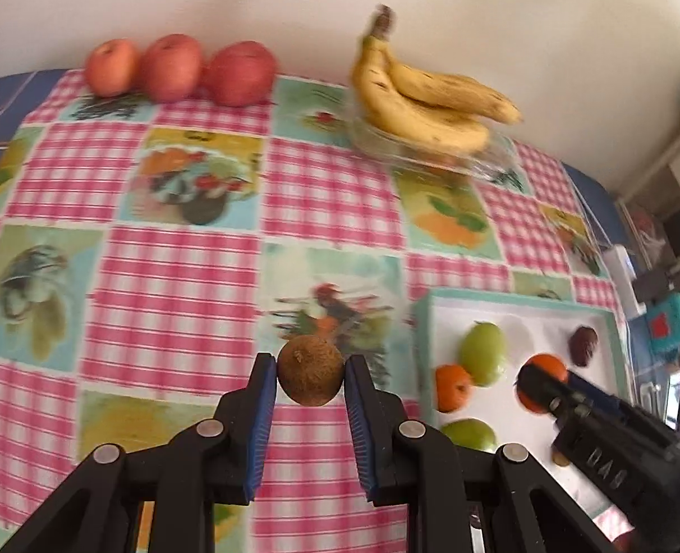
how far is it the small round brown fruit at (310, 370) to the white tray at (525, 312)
27.6 centimeters
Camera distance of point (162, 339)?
20.7 centimeters
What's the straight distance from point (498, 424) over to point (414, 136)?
26.1 centimeters
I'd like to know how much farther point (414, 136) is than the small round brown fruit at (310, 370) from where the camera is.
17.8 centimeters
